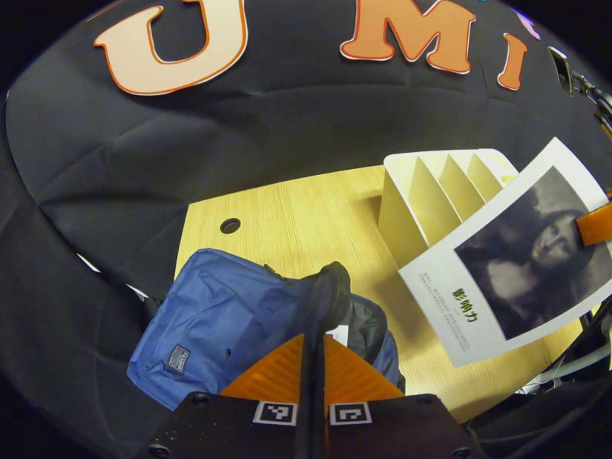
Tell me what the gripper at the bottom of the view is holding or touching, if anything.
Its orange fingers appear to be at the dark top part of the blue bag.
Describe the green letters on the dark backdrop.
The large letters on the dark backdrop are orange and peach, not green.
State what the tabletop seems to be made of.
Light wood or wood-look laminate
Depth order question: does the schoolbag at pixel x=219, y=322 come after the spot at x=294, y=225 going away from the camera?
no
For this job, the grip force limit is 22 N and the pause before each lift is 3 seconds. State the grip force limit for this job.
The grip force limit is 22 N.
